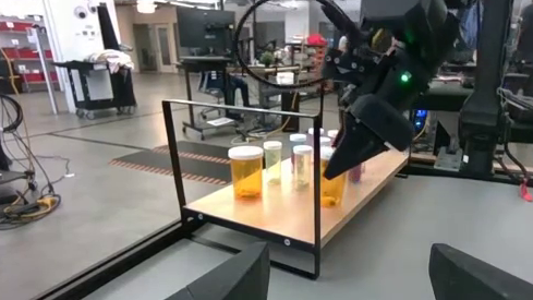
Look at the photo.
Report the distance the white cap located at 244,153 lies ahead of the fingertips along the gripper's heading. (Unit: meters) Tell me briefly.
Answer:
Still 0.363 metres.
How far apart sideways are the gripper tips and the white cap located at 244,153, and in what direction? (Unit: meters) Tell me briefly.
Answer:
Probably 0.110 metres to the left.
Tell me the along-axis distance from the gripper's tips to the wooden shelf board located at 278,214. (Unit: meters) Tell me briefly.
Answer:
0.312 metres in the pointing direction.
Side offset from my fingertips to the wooden shelf board located at 278,214? (Unit: meters) Tell me briefly.
Answer:
I'd say 0.062 metres to the left.
